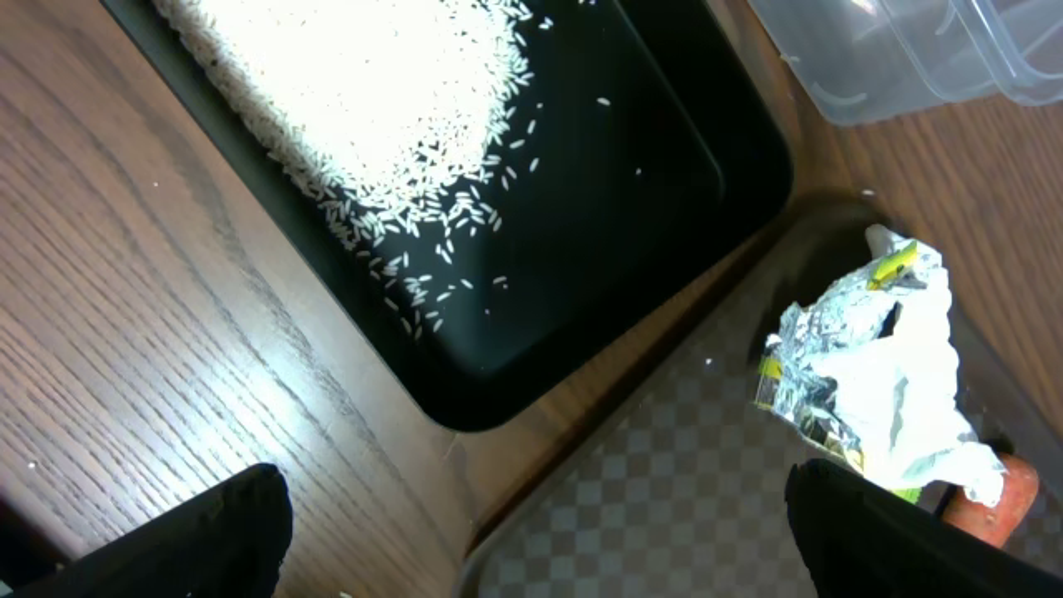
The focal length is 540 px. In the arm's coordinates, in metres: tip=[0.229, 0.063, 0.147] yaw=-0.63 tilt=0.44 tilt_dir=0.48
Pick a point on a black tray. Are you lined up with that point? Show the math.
Black tray: pixel (610, 235)
Spot straight below the gripper: (465, 351)
Offset right in the image ≈ 0.067 m
Offset up in the image ≈ 0.054 m
Image right, in the arm's axes = (cos(yaw), sin(yaw)) = (cos(-0.63), sin(-0.63)) = (0.808, -0.589)
Image up, in the arm's axes = (-sin(yaw), cos(yaw)) = (0.589, 0.808)
Move = offset right × image right + offset up × image up = 0.067 × (0.808, -0.589) + 0.054 × (0.589, 0.808) = (0.086, 0.004) m
Target = tip + move = (0.229, 0.063) + (0.086, 0.004) = (0.315, 0.067) m
Distance to move = √(0.086² + 0.004²) = 0.086 m
Lined up (within 0.02 m)? 0.086 ≥ 0.02, so no
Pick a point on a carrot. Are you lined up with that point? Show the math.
Carrot: pixel (990, 524)
Spot straight below the gripper: (465, 351)
Offset right in the image ≈ 0.266 m
Offset up in the image ≈ -0.092 m
Image right, in the arm's axes = (cos(yaw), sin(yaw)) = (cos(-0.63), sin(-0.63)) = (0.808, -0.589)
Image up, in the arm's axes = (-sin(yaw), cos(yaw)) = (0.589, 0.808)
Move = offset right × image right + offset up × image up = 0.266 × (0.808, -0.589) + (-0.092) × (0.589, 0.808) = (0.161, -0.231) m
Target = tip + move = (0.229, 0.063) + (0.161, -0.231) = (0.390, -0.168) m
Distance to move = √(0.161² + (-0.231)²) = 0.282 m
Lined up (within 0.02 m)? 0.282 ≥ 0.02, so no
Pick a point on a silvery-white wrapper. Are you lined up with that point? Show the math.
Silvery-white wrapper: pixel (861, 382)
Spot straight below the gripper: (465, 351)
Offset right in the image ≈ 0.182 m
Offset up in the image ≈ -0.015 m
Image right, in the arm's axes = (cos(yaw), sin(yaw)) = (cos(-0.63), sin(-0.63)) = (0.808, -0.589)
Image up, in the arm's axes = (-sin(yaw), cos(yaw)) = (0.589, 0.808)
Move = offset right × image right + offset up × image up = 0.182 × (0.808, -0.589) + (-0.015) × (0.589, 0.808) = (0.138, -0.119) m
Target = tip + move = (0.229, 0.063) + (0.138, -0.119) = (0.367, -0.056) m
Distance to move = √(0.138² + (-0.119)²) = 0.182 m
Lined up (within 0.02 m)? 0.182 ≥ 0.02, so no
